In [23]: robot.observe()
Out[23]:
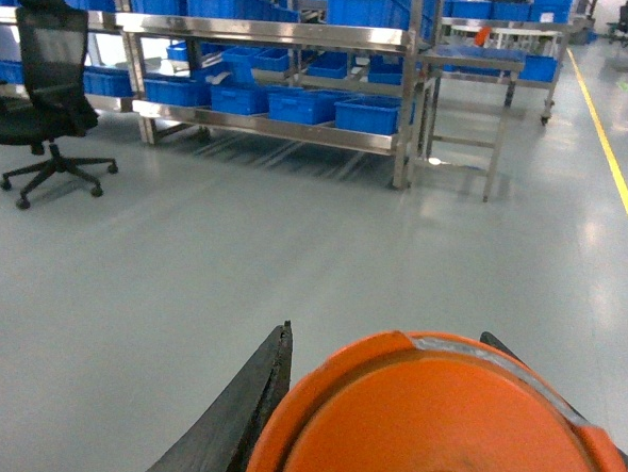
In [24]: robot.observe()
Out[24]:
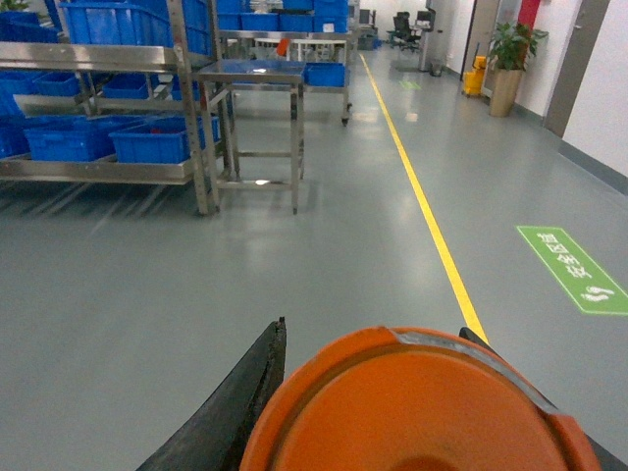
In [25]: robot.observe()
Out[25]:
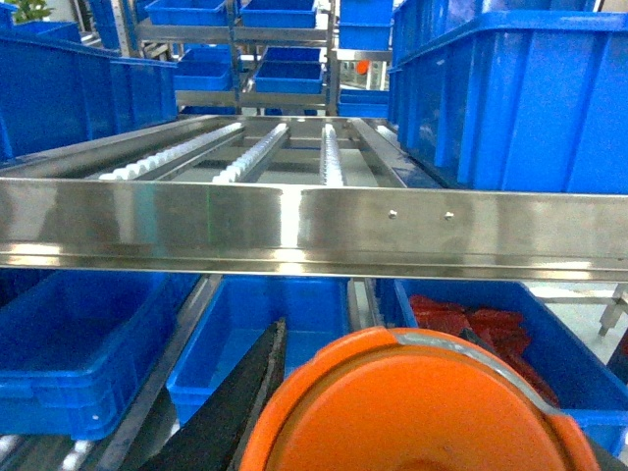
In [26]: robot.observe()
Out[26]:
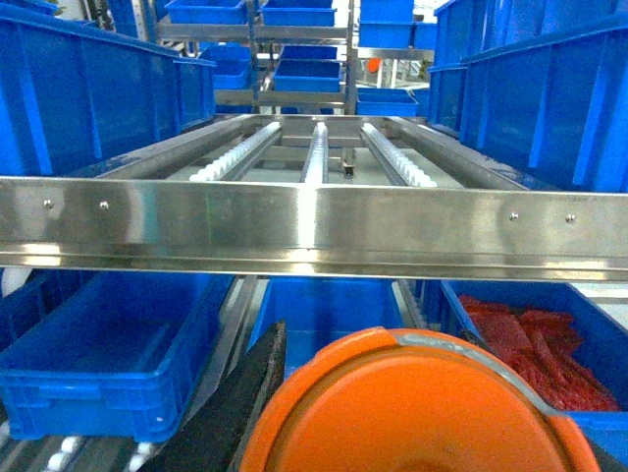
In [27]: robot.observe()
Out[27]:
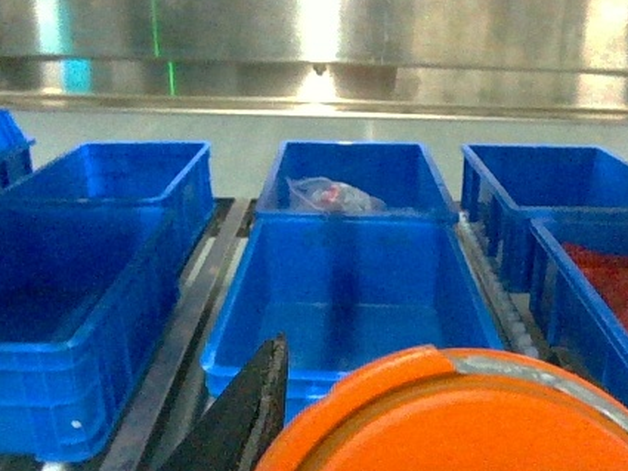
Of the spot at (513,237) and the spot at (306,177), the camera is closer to the spot at (513,237).
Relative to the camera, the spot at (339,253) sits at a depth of 100.4 cm.
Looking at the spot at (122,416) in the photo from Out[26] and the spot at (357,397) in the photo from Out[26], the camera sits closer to the spot at (357,397) in the photo from Out[26].
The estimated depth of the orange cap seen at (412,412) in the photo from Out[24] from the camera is 6.7 cm.
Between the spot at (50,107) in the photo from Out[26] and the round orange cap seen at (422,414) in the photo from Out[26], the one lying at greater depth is the spot at (50,107) in the photo from Out[26].
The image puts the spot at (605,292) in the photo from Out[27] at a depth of 91.4 cm.
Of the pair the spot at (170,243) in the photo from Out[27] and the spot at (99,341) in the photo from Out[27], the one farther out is the spot at (170,243) in the photo from Out[27].
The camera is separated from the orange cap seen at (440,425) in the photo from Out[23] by 6.5 cm.
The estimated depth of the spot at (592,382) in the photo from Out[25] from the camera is 76.9 cm.
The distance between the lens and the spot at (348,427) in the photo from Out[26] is 6.4 cm.
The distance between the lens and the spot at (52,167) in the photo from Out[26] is 42.7 cm.
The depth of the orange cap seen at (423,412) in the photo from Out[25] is 6.7 cm.
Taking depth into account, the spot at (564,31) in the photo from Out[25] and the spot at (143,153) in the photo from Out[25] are 71.3 cm apart.
